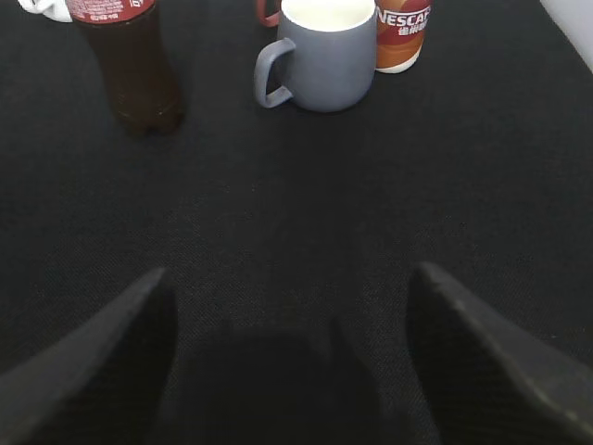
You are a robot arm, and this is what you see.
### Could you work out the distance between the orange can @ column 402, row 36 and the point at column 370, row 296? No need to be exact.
9 inches

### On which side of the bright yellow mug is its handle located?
The mug is grey; its handle is on the left.

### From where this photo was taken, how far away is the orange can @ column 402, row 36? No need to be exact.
16 inches

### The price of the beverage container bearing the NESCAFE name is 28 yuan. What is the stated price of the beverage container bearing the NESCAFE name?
The stated price is 28 yuan.

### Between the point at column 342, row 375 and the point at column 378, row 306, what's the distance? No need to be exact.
2 inches

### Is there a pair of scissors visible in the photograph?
No, there are no scissors.

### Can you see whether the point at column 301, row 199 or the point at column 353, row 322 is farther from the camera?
The point at column 301, row 199

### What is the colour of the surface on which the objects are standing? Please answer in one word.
Black

